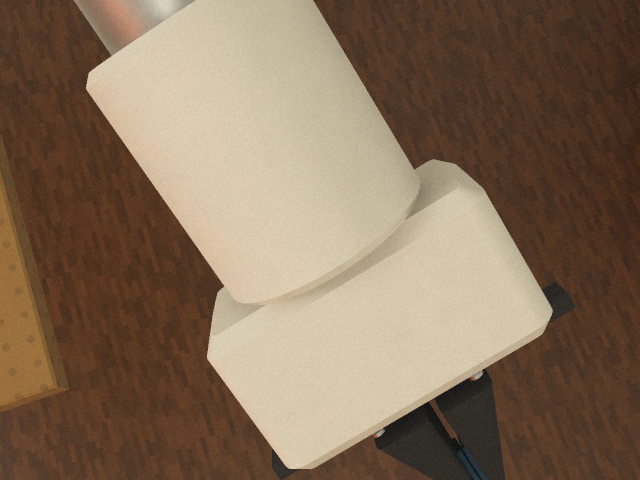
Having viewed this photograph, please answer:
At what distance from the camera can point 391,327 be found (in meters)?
0.239

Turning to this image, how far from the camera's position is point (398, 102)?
144.4 cm

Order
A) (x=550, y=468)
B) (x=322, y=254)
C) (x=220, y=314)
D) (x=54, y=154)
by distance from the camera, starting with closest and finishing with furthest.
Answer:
(x=322, y=254), (x=220, y=314), (x=550, y=468), (x=54, y=154)

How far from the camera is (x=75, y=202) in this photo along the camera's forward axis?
140.6cm

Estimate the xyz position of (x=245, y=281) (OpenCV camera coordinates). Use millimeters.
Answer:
(-21, 11, 234)

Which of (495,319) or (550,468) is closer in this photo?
(495,319)

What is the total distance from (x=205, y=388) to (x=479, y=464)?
3.615 feet

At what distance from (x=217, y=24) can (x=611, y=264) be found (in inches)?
50.32

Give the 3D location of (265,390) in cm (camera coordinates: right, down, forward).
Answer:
(-1.6, 4.3, 24.2)

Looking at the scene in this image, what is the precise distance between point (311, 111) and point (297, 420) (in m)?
0.090

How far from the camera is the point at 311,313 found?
0.236 m

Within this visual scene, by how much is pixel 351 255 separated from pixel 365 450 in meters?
1.138

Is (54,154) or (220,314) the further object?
(54,154)

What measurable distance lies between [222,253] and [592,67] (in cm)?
135.6

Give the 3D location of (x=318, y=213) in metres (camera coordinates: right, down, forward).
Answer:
(0.000, -0.007, 0.220)

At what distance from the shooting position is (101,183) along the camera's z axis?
1.413m

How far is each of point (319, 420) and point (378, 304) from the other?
0.039 metres

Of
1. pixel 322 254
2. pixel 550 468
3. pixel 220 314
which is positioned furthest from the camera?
pixel 550 468

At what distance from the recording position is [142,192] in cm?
141.0

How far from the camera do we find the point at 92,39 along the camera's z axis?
147.3 centimetres

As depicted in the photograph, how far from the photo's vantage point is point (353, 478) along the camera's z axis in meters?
1.304

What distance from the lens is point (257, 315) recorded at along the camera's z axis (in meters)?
0.240
